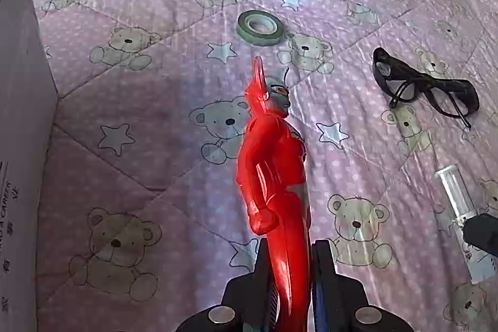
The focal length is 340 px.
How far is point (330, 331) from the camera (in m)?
0.075
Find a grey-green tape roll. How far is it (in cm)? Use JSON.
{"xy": [258, 27], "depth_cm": 33.3}
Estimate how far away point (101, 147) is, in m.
0.221
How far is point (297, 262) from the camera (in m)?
0.096
